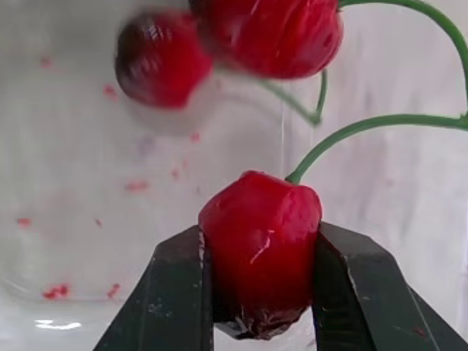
What does the red cherry @ (261,223) measure across? A rough figure will do. Tell me briefly.
I'd say 2cm.
What is the real-world size of the red cherry @ (261,223) at its longest? A rough figure will do. Tell me briefly.
Around 3cm long.
